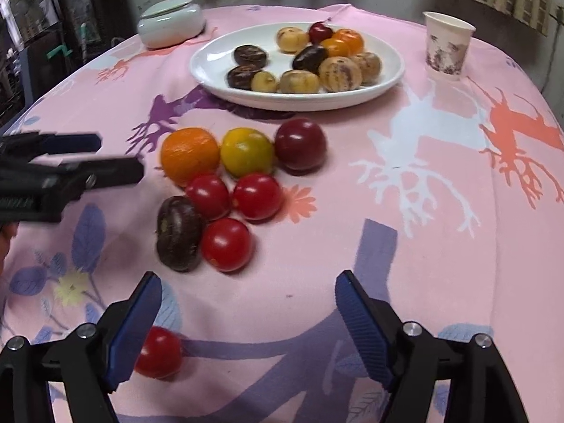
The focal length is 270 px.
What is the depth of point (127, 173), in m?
0.147
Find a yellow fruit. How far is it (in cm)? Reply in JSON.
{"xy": [247, 149], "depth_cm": 17.9}
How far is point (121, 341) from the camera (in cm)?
7.1
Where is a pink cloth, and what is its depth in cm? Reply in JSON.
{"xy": [463, 177], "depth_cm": 16.6}
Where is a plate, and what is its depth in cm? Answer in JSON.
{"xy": [210, 65], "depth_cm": 31.5}
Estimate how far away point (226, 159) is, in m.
0.185
